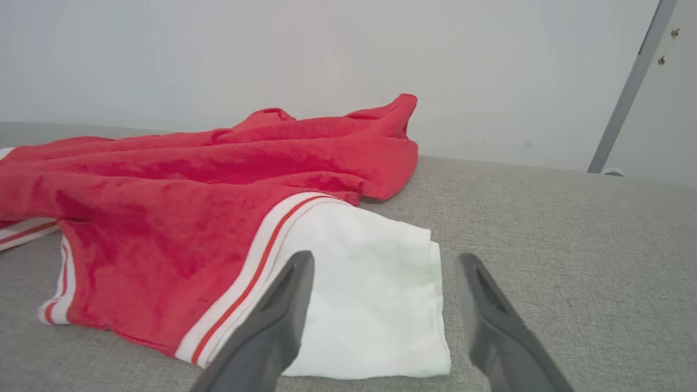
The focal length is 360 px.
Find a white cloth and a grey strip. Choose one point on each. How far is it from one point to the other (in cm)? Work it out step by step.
White cloth: pixel (375, 325), depth ≈ 19.3 cm
Grey strip: pixel (601, 155), depth ≈ 57.5 cm
Difference across the image ≈ 38.2 cm
Depth difference = 57.5 - 19.3 = 38.2 cm
Distance = sqrt(difference across the image^2 + depth difference^2) = sqrt(38.2^2 + 38.2^2) = 54.0 cm
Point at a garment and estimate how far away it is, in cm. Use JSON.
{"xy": [174, 208], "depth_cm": 22.1}
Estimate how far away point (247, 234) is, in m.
0.217
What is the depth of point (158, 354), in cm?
18.4
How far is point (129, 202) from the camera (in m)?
0.222
